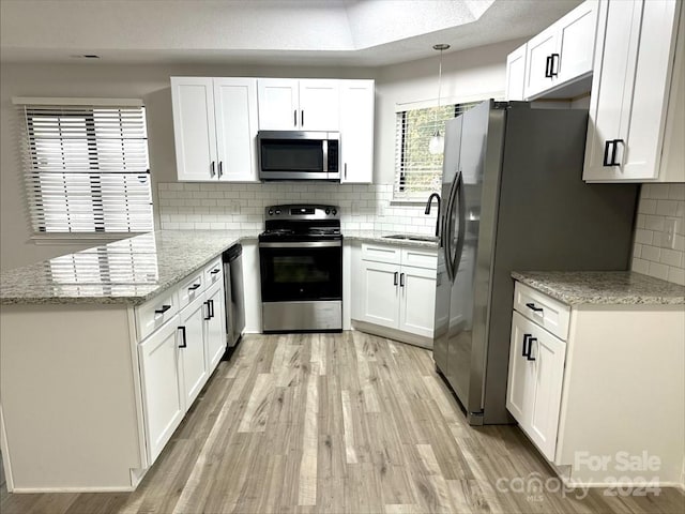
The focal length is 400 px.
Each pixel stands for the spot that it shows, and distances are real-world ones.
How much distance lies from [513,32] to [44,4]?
12.1 feet

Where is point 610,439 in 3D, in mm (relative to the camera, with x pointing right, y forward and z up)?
(1225, 1849, -834)

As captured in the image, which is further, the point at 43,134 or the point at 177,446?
the point at 43,134

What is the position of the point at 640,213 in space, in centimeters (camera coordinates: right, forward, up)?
(156, 212, 23)

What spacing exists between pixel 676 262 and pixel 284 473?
2.13m

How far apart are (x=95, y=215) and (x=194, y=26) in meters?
2.11

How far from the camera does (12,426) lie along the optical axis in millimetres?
1761

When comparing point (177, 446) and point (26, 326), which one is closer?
point (26, 326)

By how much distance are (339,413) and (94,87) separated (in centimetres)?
381

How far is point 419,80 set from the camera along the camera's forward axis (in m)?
3.82

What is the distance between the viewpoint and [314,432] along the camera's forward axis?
7.56 feet

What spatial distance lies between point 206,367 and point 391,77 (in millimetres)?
3114

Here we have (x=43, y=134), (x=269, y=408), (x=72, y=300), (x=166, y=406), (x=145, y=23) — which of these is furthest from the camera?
(x=43, y=134)

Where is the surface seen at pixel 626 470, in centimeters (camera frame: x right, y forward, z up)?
(132, 188, -100)

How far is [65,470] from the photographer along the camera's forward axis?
1.82 m

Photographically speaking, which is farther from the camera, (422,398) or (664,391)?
(422,398)

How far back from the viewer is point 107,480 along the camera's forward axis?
1.83 metres

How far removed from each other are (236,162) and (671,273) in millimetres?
3262

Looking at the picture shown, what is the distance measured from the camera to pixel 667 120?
1592mm

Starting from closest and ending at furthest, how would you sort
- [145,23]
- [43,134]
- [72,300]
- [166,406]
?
1. [72,300]
2. [166,406]
3. [145,23]
4. [43,134]

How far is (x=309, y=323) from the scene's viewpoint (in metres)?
3.82

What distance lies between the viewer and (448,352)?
277 cm

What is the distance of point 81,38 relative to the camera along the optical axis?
3318mm
